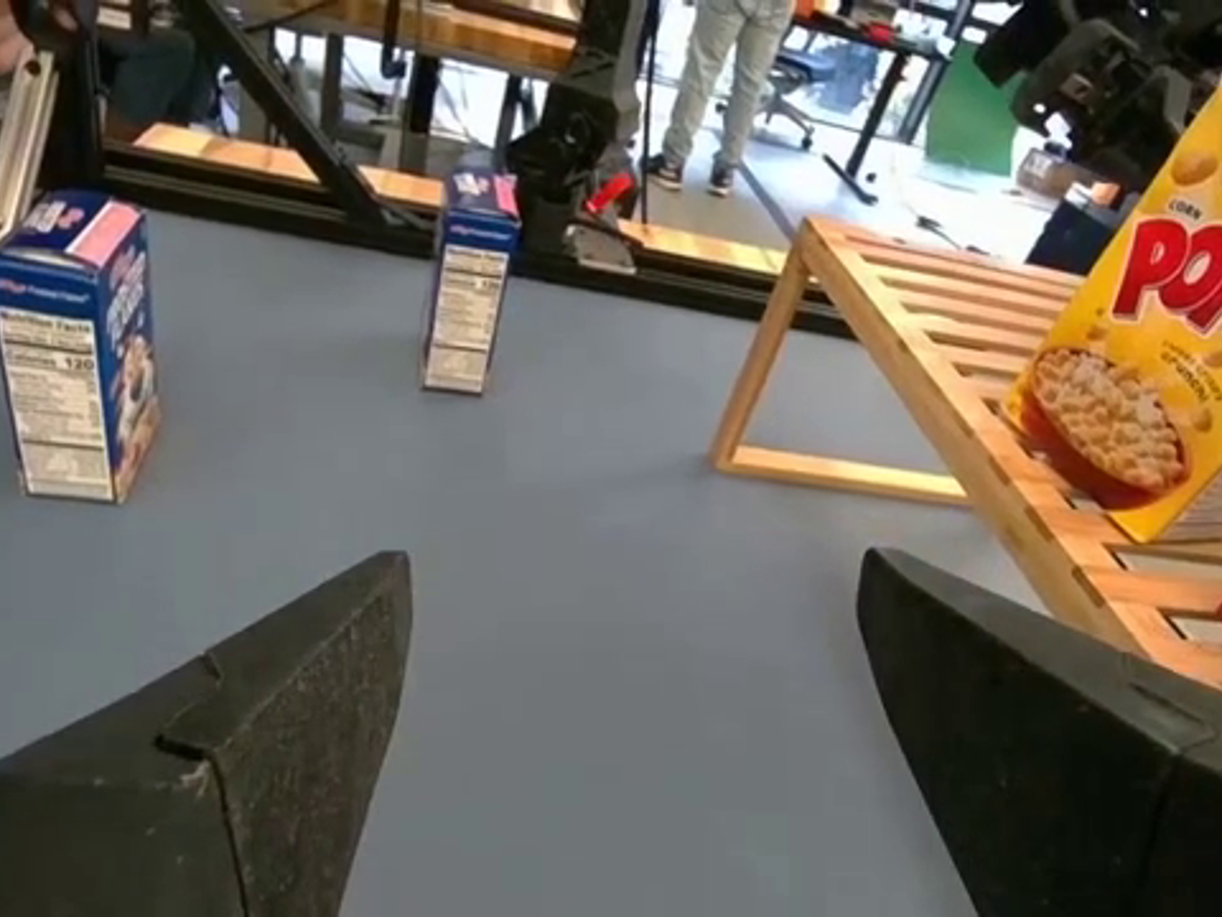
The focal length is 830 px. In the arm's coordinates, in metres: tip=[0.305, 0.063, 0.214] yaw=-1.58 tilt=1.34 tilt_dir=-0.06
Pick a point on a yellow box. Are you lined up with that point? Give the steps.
Yellow box: pixel (1220, 352)
Going straight down, the gripper lands: below the picture
Error right in the picture ≈ 0.178 m
Error up in the picture ≈ 0.133 m
Picture right, in the arm's axes = (cos(yaw), sin(yaw)) = (cos(-1.58), sin(-1.58)) = (-0.009, -1.000)
Picture up, in the arm's axes = (-sin(yaw), cos(yaw)) = (1.000, -0.009)
Move = error right × picture right + error up × picture up = 0.178 × (-0.009, -1.000) + 0.133 × (1.000, -0.009) = (0.131, -0.179) m
Target = tip + move = (0.305, 0.063) + (0.131, -0.179) = (0.436, -0.116) m
Distance to move = √(0.131² + (-0.179)²) = 0.222 m
Lined up (within 0.02 m)? 0.222 ≥ 0.02, so no
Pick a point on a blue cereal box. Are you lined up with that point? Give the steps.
Blue cereal box: pixel (64, 268)
Going straight down, the gripper lands: below the picture
Error right in the picture ≈ -0.199 m
Error up in the picture ≈ 0.226 m
Picture right, in the arm's axes = (cos(yaw), sin(yaw)) = (cos(-1.58), sin(-1.58)) = (-0.009, -1.000)
Picture up, in the arm's axes = (-sin(yaw), cos(yaw)) = (1.000, -0.009)
Move = error right × picture right + error up × picture up = -0.199 × (-0.009, -1.000) + 0.226 × (1.000, -0.009) = (0.228, 0.197) m
Target = tip + move = (0.305, 0.063) + (0.228, 0.197) = (0.533, 0.260) m
Distance to move = √(0.228² + 0.197²) = 0.301 m
Lined up (within 0.02 m)? 0.301 ≥ 0.02, so no
